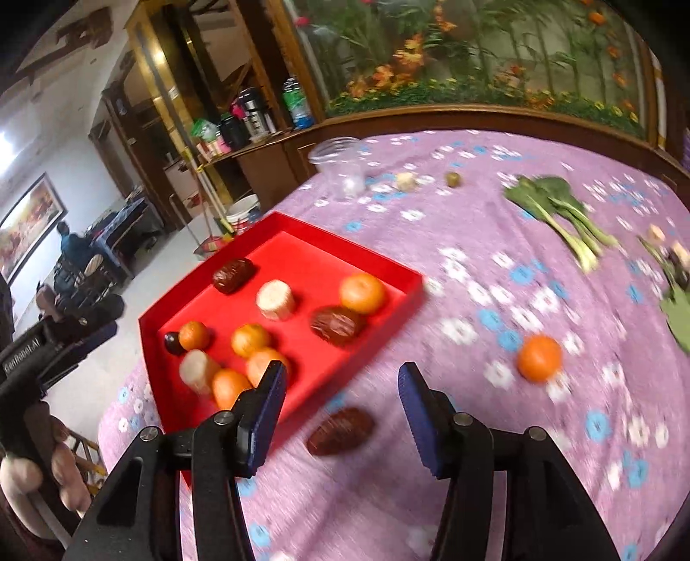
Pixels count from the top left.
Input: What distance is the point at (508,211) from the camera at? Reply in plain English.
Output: Looking through the camera, the point at (508,211) is about 26.2 cm away.
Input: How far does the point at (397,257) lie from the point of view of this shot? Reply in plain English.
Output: Looking through the camera, the point at (397,257) is about 26.1 cm away.
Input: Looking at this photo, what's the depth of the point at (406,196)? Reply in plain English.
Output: The depth of the point at (406,196) is 34.6 cm.
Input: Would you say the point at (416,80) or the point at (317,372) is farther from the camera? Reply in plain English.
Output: Between the point at (416,80) and the point at (317,372), the greater distance from the camera belongs to the point at (416,80).
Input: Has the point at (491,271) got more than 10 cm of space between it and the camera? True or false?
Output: true
